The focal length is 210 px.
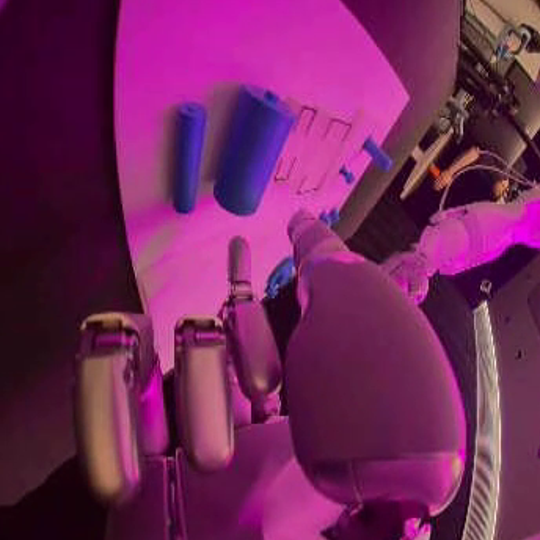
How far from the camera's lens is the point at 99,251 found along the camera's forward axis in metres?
0.11

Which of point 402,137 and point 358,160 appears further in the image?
point 402,137

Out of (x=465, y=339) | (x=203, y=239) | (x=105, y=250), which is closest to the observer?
(x=105, y=250)

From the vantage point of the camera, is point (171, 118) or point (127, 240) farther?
point (127, 240)

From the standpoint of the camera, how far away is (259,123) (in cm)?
10.1

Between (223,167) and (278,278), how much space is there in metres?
0.27

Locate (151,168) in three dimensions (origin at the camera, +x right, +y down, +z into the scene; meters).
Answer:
(-0.064, -0.045, 0.101)

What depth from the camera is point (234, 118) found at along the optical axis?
0.11 m

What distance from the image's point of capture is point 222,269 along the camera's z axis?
0.23 metres

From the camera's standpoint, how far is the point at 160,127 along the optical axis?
0.298 feet

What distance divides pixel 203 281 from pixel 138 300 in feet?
0.23

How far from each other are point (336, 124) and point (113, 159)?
0.529 feet

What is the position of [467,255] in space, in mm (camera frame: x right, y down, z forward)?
(412, -37, 328)

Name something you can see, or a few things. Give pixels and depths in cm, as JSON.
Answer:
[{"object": "cylinders", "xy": [253, 149], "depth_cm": 11.1}]

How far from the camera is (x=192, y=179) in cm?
10.7

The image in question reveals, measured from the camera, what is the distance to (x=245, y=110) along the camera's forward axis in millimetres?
101

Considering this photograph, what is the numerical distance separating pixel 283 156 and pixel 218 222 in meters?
0.07

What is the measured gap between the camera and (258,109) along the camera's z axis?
0.319ft
